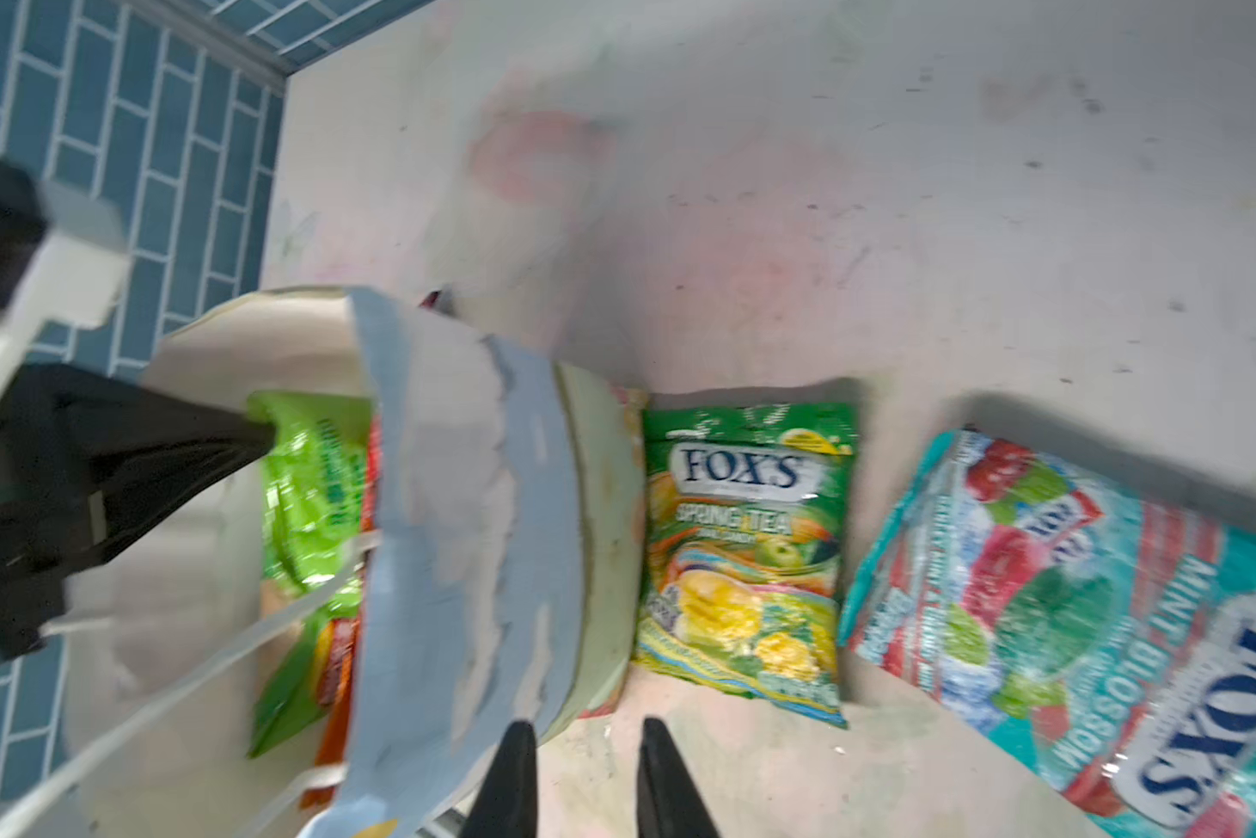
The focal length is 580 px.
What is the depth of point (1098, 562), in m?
0.244
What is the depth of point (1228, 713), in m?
0.223
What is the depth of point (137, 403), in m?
0.223
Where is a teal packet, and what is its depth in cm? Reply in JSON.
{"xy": [1167, 657], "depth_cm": 23.0}
